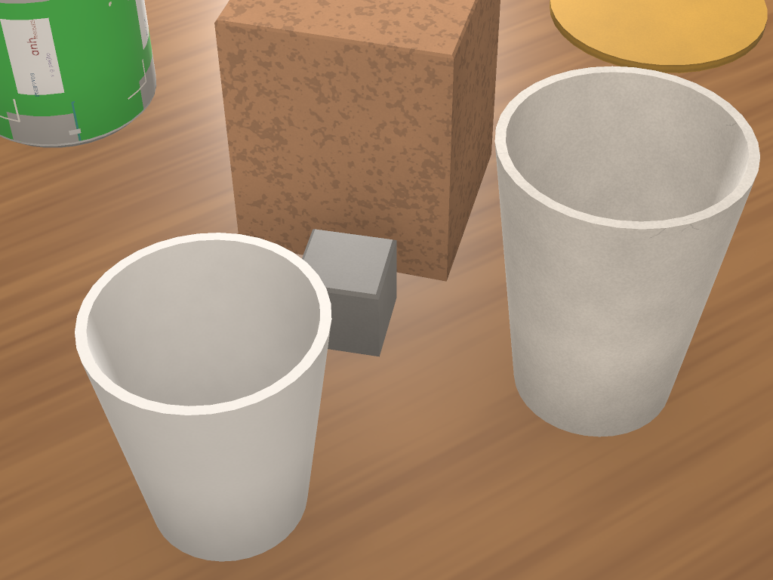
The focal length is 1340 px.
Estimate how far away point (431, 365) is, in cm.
44.5
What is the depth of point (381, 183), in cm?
45.0
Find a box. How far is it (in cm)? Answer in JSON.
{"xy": [359, 119], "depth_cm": 43.4}
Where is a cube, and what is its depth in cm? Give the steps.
Position in the image: (355, 287)
Edge pixels: (339, 349), (355, 235)
Apparent size = √((355 − 339)² + (349 − 235)²) = 115 px
True size ≈ 3.8 cm
Distance = focal length × true size / apparent size = 1340 × 3.8 / 115 = 44.3 cm
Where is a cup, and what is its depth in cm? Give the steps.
Position in the image: (205, 353)
Edge pixels: (164, 240), (296, 526)
Apparent size = √((296 − 164)² + (526 − 240)²) = 315 px
True size ≈ 9.3 cm
Distance = focal length × true size / apparent size = 1340 × 9.3 / 315 = 39.6 cm
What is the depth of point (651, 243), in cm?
35.2
